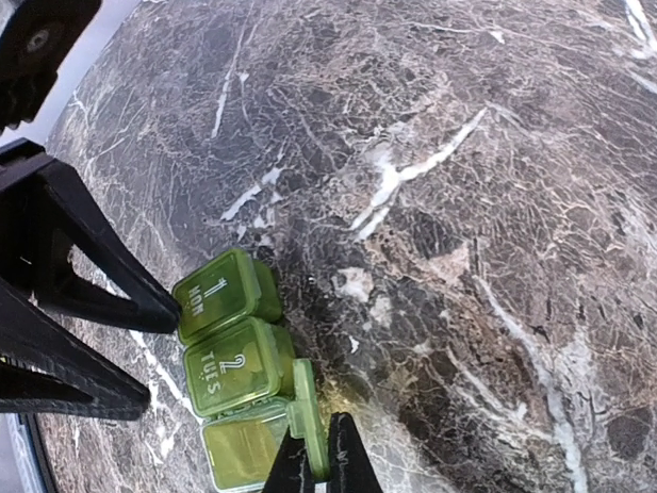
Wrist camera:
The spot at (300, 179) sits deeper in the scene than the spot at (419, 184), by 26mm.
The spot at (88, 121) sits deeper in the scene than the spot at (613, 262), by 228mm.
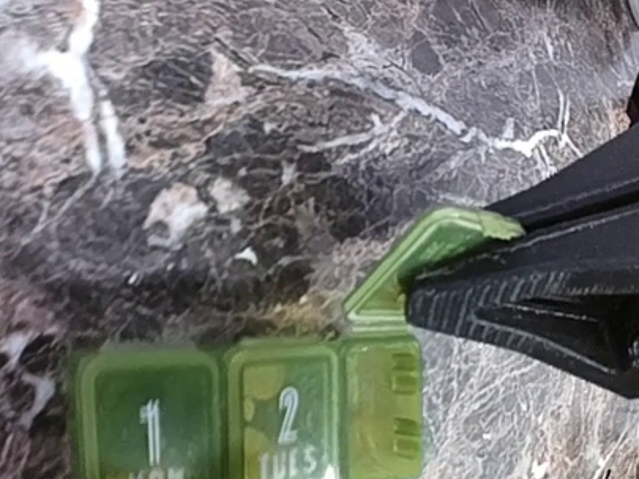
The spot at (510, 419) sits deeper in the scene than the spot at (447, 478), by 29mm.
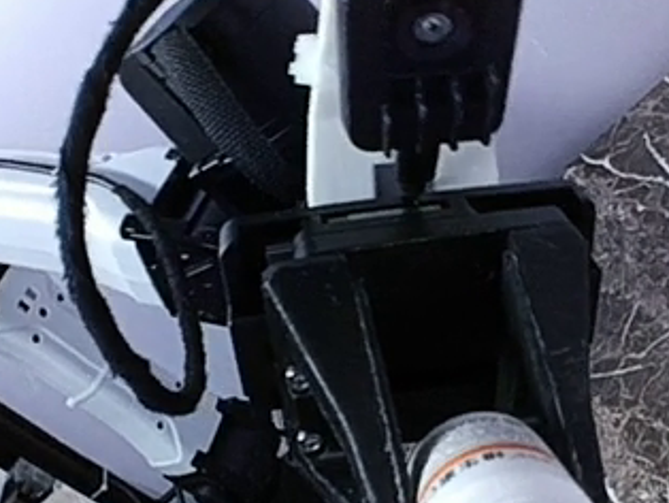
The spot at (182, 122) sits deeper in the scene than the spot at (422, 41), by 119mm.
